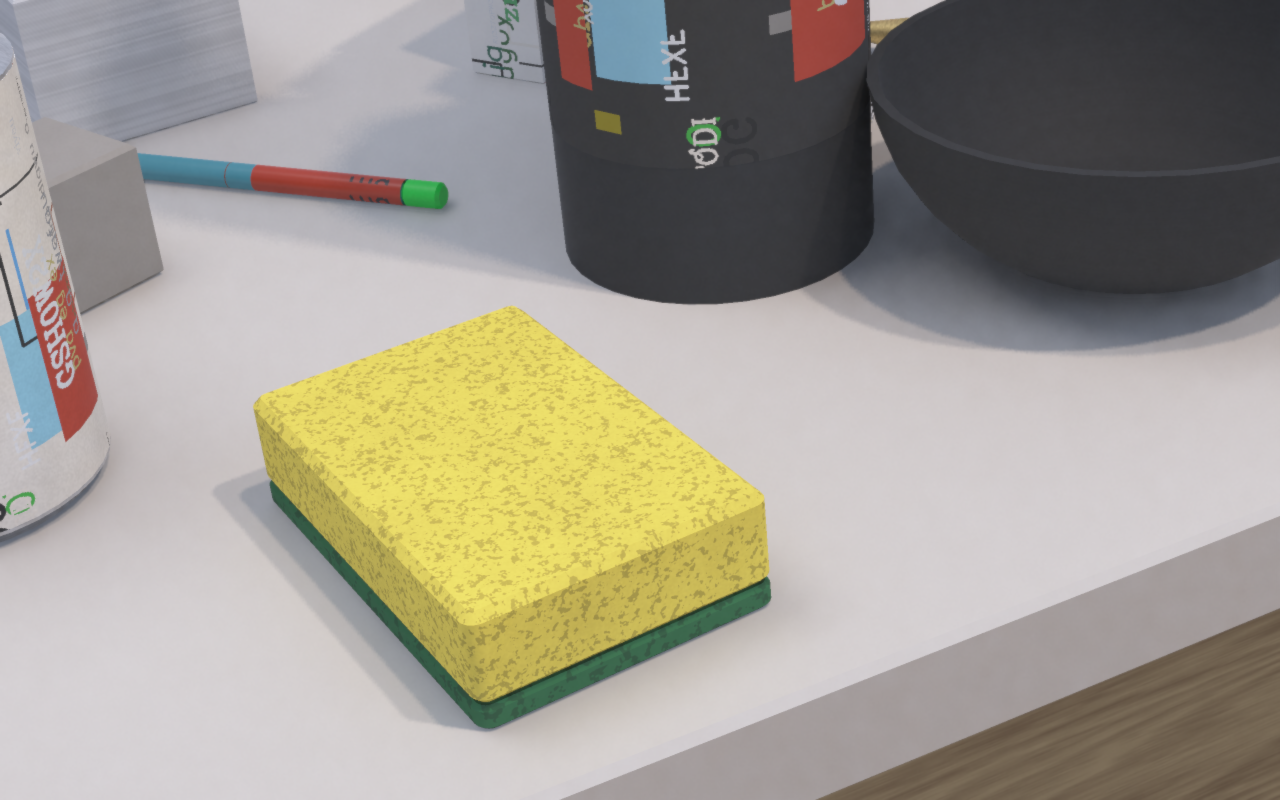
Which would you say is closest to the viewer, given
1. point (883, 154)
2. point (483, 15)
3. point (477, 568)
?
point (477, 568)

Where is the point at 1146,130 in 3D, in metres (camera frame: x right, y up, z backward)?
(0.145, 0.077, -0.611)

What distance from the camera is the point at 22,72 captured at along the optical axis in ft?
2.242

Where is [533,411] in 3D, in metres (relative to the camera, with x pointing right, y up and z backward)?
(-0.024, -0.003, -0.474)

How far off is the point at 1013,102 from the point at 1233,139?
6.2cm

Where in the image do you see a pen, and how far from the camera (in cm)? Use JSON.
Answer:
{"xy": [294, 181], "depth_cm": 64.8}

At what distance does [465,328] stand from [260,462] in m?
0.061

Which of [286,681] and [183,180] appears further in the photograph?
[183,180]

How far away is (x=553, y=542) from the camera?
42.9 cm

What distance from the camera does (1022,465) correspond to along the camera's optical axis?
1.607 feet

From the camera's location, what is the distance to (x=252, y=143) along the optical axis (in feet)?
2.266

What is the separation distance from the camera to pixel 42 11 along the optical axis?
2.194 feet

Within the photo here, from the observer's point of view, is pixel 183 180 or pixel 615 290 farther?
pixel 183 180

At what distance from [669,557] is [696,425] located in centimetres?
9.1

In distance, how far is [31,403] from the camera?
48.8 cm

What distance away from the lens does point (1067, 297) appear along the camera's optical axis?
556 mm

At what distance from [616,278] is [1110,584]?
179 millimetres

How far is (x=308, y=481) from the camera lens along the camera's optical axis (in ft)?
1.545
